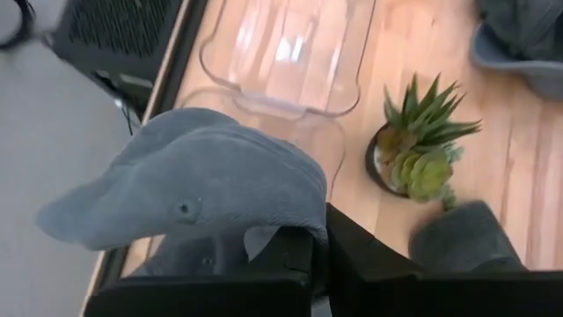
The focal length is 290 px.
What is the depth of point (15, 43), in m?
1.164
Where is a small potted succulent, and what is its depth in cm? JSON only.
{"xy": [413, 153], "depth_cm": 32.7}
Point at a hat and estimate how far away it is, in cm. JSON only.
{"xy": [524, 22], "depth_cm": 41.7}
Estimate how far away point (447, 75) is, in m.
0.434
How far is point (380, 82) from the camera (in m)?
0.417
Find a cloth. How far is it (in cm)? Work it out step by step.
Position in the image: (462, 243)
Endpoints: (411, 237), (506, 236)
Apparent size = sqrt((506 - 411)**2 + (237 - 236)**2) = 95 px
Actual size ~ 12.5 cm
Depth = focal length * actual size / apparent size = 290 * 12.5 / 95 = 38.2 cm
